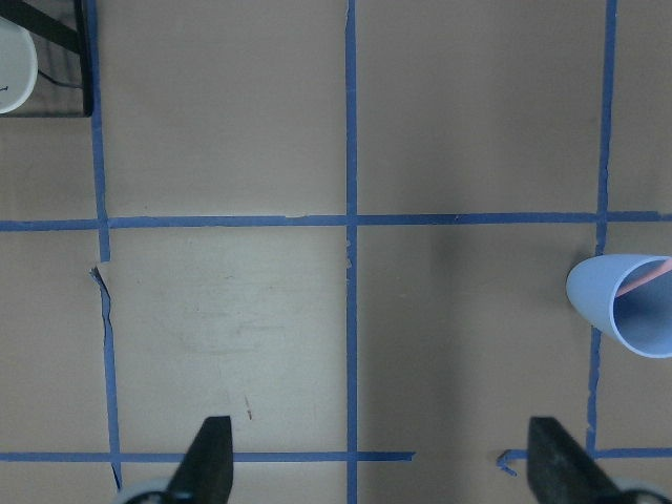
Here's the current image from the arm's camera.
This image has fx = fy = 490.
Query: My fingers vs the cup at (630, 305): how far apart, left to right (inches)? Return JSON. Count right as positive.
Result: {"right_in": 10.4}
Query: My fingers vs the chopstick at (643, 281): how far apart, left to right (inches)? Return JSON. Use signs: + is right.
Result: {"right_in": 10.1}
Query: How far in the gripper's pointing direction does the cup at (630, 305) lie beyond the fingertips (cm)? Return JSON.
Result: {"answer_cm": 30.0}
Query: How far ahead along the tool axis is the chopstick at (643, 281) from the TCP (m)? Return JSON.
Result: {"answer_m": 0.271}
